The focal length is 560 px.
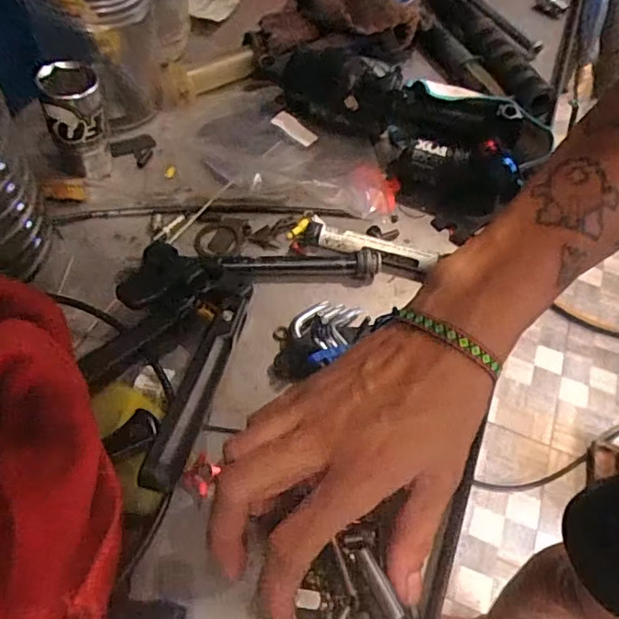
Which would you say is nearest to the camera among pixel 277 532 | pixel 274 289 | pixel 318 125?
pixel 277 532

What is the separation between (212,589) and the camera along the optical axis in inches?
11.23

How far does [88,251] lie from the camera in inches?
15.51

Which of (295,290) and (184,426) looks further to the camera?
(295,290)

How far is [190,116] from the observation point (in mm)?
480

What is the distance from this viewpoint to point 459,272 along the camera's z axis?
0.289m

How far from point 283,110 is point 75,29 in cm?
17.0

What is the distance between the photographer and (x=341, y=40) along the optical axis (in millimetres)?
523

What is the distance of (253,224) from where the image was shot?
42.5 cm

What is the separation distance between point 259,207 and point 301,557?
272 millimetres

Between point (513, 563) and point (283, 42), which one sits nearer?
point (283, 42)

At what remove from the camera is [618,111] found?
1.021ft

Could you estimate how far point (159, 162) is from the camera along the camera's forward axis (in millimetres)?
452

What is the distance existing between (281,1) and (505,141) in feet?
1.023

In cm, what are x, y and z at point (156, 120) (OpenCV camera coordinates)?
(-13.2, -16.3, 47.8)

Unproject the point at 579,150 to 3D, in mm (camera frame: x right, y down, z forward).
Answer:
(151, -89, 310)

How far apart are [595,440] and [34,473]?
54.14 inches

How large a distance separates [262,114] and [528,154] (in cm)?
22.7

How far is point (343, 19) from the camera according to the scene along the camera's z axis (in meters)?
0.520

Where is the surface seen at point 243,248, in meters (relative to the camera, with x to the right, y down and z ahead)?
(-0.048, -0.045, 0.409)

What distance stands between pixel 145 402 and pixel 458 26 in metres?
0.494

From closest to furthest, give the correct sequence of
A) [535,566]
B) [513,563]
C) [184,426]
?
[184,426]
[535,566]
[513,563]

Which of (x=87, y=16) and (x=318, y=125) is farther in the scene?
(x=318, y=125)
